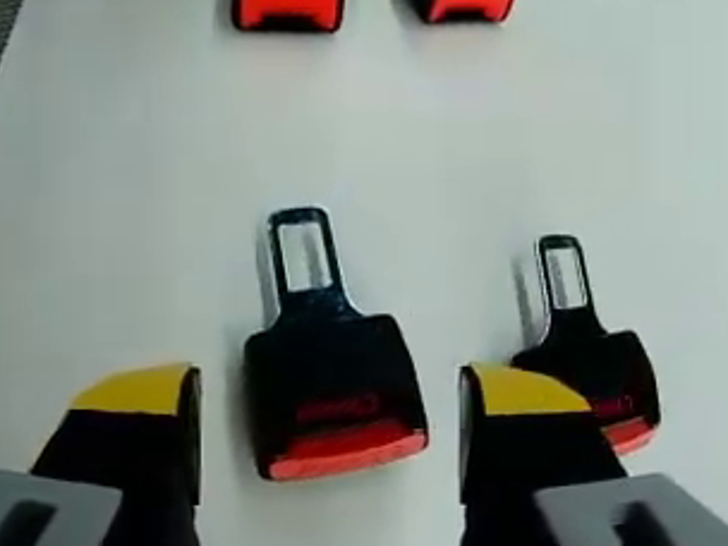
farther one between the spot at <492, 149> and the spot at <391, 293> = spot at <492, 149>
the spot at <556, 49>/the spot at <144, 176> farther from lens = spot at <556, 49>
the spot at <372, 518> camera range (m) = 0.152
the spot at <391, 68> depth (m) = 0.212
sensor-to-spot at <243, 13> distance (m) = 0.190
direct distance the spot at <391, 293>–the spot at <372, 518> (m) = 0.078
